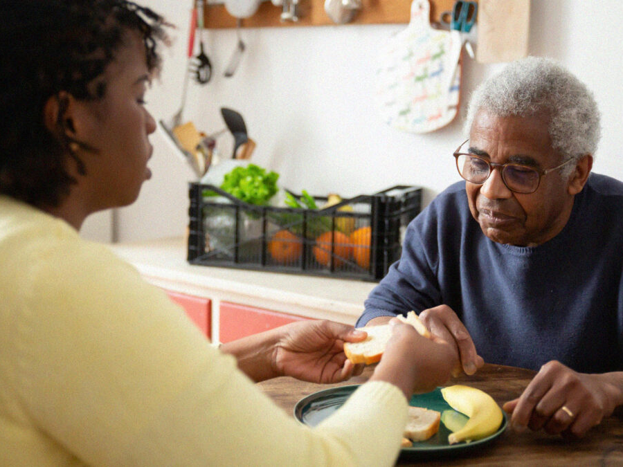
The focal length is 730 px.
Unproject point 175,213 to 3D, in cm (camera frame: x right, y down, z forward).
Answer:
(-61, -9, 328)

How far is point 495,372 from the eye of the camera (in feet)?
4.94

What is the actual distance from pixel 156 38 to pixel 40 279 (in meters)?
0.42

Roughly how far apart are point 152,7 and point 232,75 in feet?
1.47

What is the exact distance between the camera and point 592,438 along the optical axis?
1.17 meters

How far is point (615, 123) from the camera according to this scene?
2181mm

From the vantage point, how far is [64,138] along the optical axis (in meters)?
0.82

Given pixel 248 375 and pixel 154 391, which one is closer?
pixel 154 391

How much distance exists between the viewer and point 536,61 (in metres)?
1.63

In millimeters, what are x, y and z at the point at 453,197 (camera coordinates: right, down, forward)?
(361, -92, 1850)

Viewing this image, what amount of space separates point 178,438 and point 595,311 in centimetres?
119

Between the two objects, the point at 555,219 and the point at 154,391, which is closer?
the point at 154,391

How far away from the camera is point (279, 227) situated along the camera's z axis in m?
2.52

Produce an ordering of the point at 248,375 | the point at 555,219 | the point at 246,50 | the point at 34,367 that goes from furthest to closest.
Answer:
the point at 246,50 → the point at 555,219 → the point at 248,375 → the point at 34,367

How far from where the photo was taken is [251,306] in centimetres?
236

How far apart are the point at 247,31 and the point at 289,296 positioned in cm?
132

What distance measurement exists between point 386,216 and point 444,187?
35cm

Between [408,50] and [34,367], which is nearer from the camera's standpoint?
[34,367]

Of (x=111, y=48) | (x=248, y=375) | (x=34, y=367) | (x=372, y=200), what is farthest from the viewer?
(x=372, y=200)

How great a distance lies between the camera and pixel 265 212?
246 centimetres

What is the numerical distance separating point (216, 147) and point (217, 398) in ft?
7.79

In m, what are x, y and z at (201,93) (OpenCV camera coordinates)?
(-0.49, -0.62, 3.21)

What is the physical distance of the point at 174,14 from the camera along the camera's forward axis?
3163 mm
